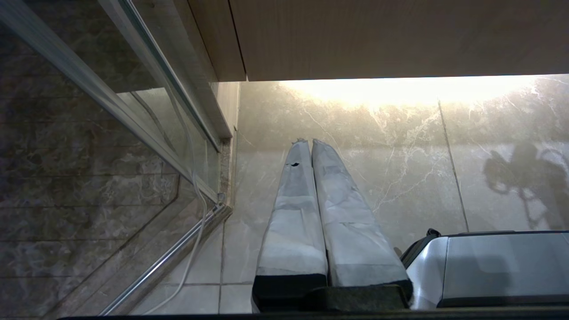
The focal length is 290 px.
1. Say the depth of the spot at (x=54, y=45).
21.7 cm
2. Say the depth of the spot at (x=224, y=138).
68.7 cm
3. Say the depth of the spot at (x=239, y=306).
59.2 cm
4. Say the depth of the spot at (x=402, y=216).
68.4 cm
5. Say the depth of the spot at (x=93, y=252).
60.4 cm
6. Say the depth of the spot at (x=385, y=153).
73.9 cm
